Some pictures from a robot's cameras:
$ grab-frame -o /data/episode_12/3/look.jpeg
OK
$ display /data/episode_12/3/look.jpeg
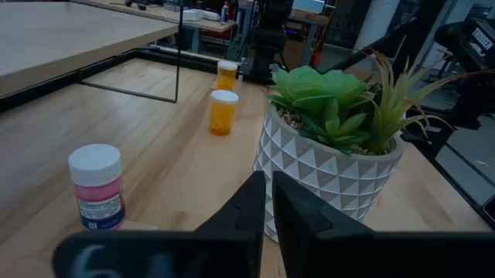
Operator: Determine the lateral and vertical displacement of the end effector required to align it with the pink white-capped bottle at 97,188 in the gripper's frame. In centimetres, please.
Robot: left 13.4, down 5.0
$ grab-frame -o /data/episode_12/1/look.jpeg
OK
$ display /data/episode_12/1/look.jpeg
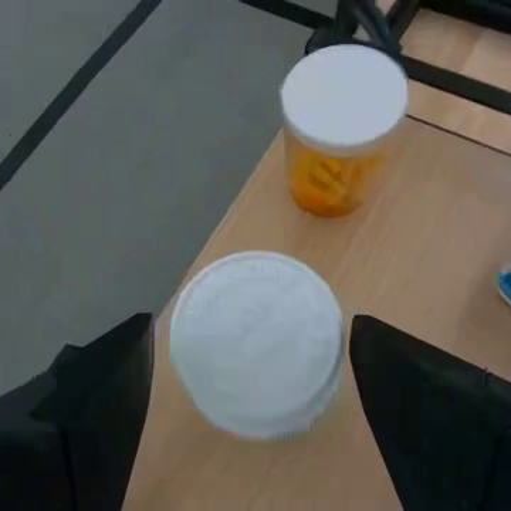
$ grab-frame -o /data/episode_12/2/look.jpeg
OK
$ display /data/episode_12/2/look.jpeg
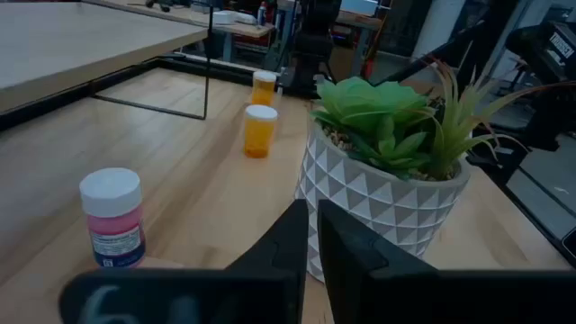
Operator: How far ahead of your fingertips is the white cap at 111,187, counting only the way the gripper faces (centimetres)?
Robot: 9.0
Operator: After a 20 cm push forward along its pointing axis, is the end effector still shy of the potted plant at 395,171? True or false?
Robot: False
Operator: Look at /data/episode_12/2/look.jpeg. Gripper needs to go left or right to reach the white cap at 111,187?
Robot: left
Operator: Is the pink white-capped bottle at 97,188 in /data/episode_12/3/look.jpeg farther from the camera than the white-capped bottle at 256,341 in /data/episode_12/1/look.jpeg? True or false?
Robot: True
